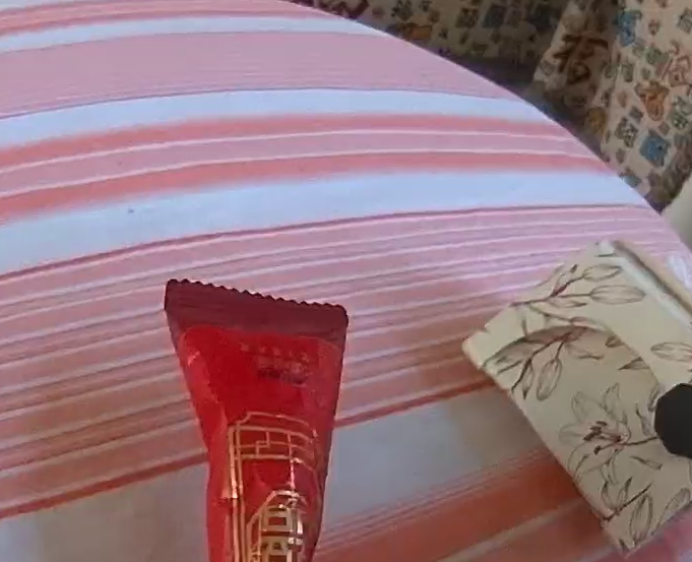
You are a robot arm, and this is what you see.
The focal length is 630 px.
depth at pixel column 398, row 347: 185 millimeters
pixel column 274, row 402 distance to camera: 118 millimeters
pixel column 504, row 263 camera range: 236 millimeters
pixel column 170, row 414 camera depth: 146 millimeters
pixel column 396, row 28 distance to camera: 935 millimeters
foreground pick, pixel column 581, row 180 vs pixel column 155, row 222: pixel column 155, row 222
